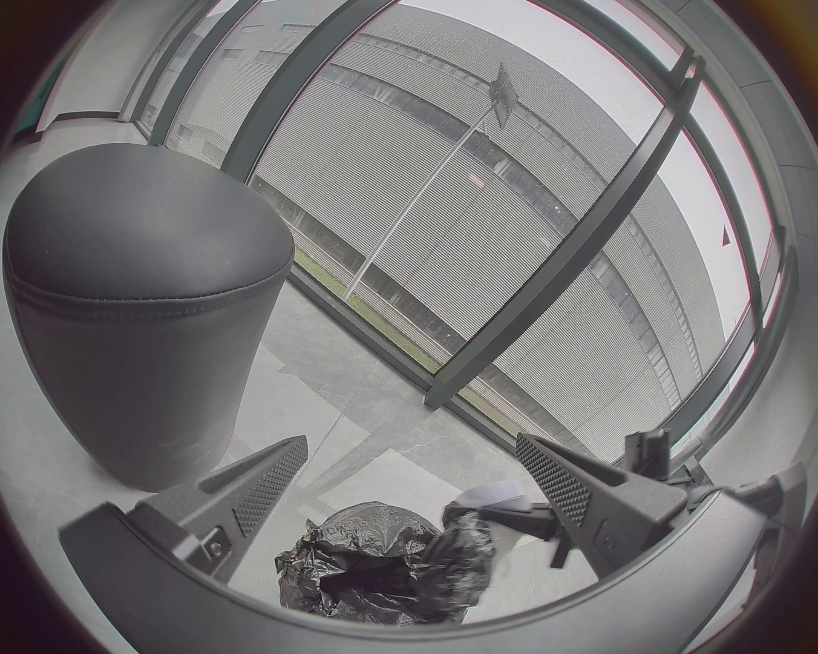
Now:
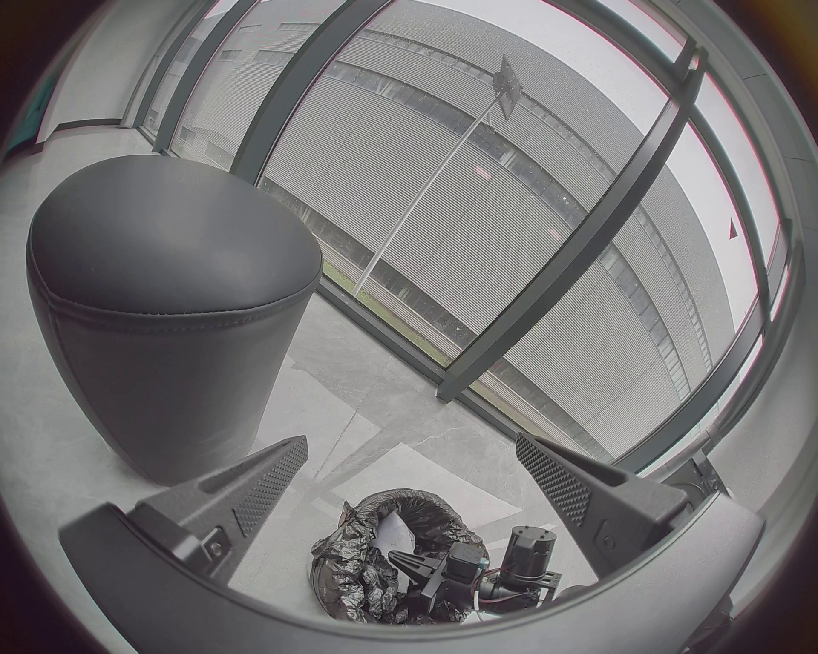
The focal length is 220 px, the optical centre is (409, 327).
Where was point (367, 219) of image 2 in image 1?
[357, 221]
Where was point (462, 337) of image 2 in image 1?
[452, 343]
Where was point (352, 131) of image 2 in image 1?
[346, 133]
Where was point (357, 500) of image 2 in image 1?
[338, 510]
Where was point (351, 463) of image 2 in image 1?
[332, 471]
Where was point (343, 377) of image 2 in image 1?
[327, 382]
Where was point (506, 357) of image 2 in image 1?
[496, 363]
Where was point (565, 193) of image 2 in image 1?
[557, 201]
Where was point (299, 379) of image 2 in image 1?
[282, 383]
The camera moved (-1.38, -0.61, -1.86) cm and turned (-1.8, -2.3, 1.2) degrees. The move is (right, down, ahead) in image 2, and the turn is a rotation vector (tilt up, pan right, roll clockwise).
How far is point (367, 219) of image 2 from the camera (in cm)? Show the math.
Same point in image 1: (357, 221)
Lens distortion: too large to triangulate
Estimated depth ≈ 88.7 cm
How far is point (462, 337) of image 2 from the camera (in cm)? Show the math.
Same point in image 1: (452, 343)
Lens distortion: small
With the camera's turn undone = (452, 343) rotated by (1.8, 2.3, -1.2) degrees = (461, 335)
Parallax in y = 335 - 337 = -2 px, too small to triangulate
Estimated depth ≈ 100.1 cm
